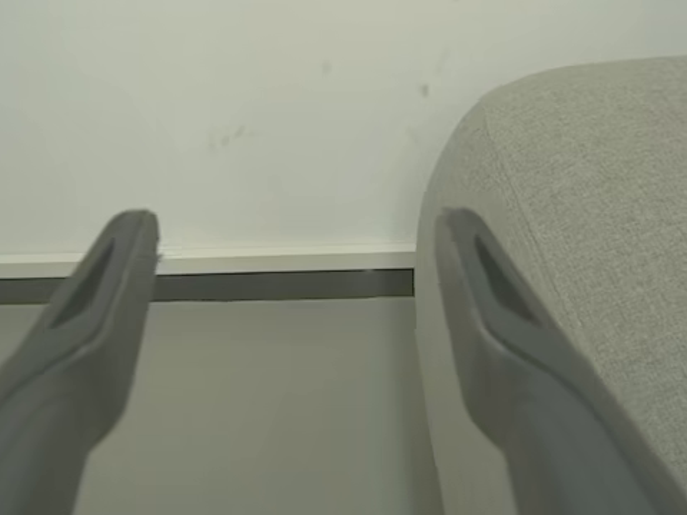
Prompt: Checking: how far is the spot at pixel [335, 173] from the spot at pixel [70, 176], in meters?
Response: 0.276 meters

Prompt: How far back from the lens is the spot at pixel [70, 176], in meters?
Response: 0.716 meters

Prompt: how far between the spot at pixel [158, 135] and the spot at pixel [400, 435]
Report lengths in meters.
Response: 0.369 meters

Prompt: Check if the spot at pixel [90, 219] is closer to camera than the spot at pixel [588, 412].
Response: No

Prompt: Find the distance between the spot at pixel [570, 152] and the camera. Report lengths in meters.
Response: 0.389 meters

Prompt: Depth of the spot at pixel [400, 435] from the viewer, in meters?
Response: 0.650 meters

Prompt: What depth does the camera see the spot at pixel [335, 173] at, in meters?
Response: 0.707 meters

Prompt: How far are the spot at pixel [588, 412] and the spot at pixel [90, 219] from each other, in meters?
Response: 0.743 meters

